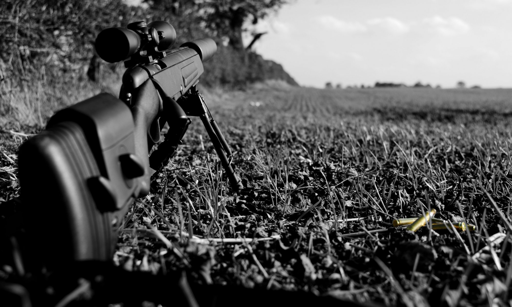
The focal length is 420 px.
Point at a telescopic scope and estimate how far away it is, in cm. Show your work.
Position in the image: (134, 40)
Opposite edges: (95, 47), (175, 33)
Size in the image = √((175 - 95)² + (47 - 33)²) = 81 px
Real size ≈ 11.6 cm
Depth = focal length · real size / size in the image = 420 · 11.6 / 81 = 60.1 cm
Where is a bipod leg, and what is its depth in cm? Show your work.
Position in the image: (222, 154)
Opposite edges: (202, 114), (239, 189)
Size in the image = √((239 - 202)² + (189 - 114)²) = 84 px
Real size ≈ 14.2 cm
Depth = focal length · real size / size in the image = 420 · 14.2 / 84 = 71.0 cm
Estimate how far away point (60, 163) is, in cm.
42.5
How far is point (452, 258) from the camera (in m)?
0.548
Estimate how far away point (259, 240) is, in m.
0.602
